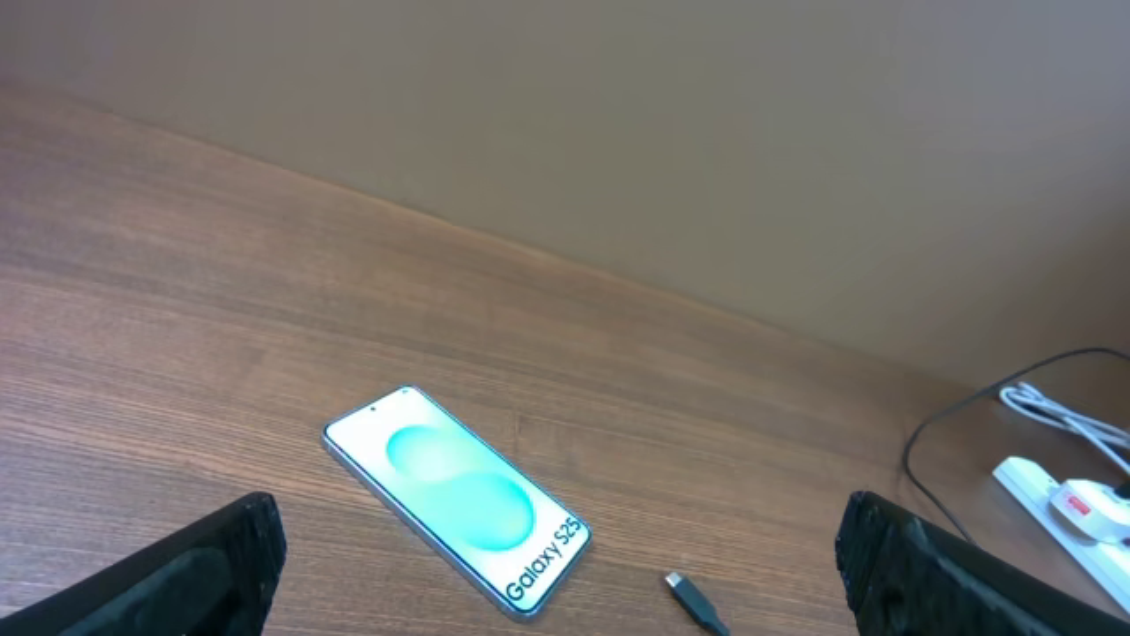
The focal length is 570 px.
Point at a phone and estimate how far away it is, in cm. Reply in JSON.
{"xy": [491, 522], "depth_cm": 30.2}
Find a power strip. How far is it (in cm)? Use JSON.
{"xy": [1014, 474], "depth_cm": 56.8}
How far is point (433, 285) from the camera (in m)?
0.485
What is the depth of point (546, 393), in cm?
42.0
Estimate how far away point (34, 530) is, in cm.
22.1
